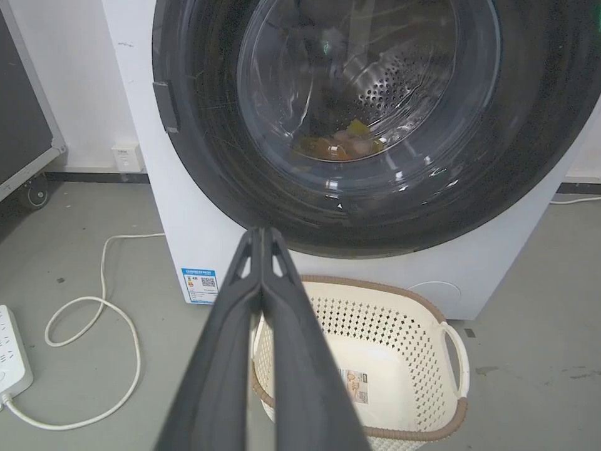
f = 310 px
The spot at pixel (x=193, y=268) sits 23 in from the camera.
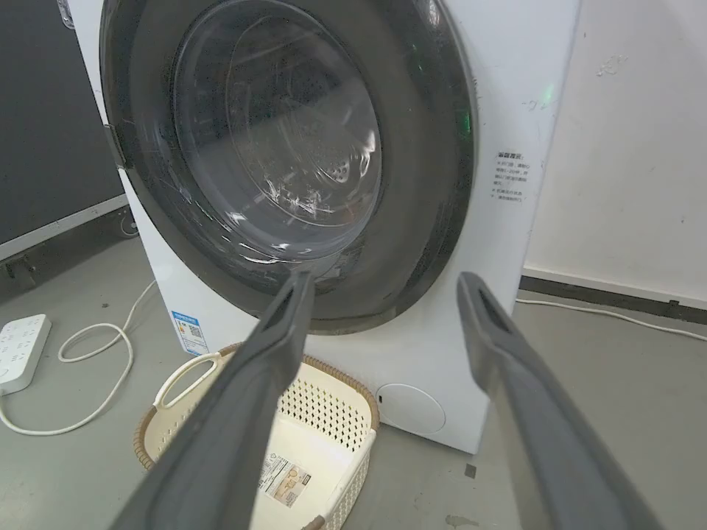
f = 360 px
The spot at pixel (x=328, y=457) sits 23 in from the camera.
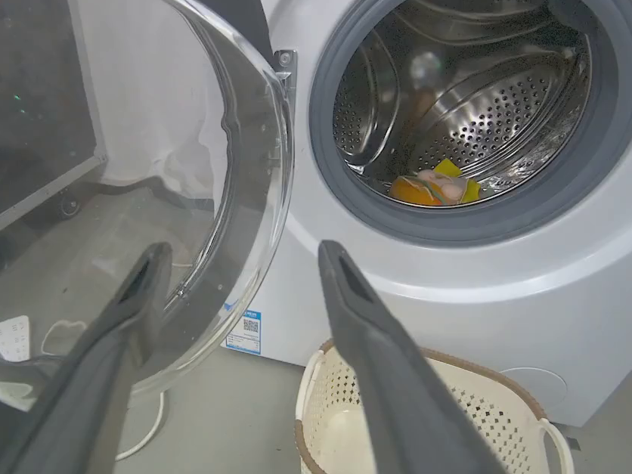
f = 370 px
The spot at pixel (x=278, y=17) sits 16 in from the camera.
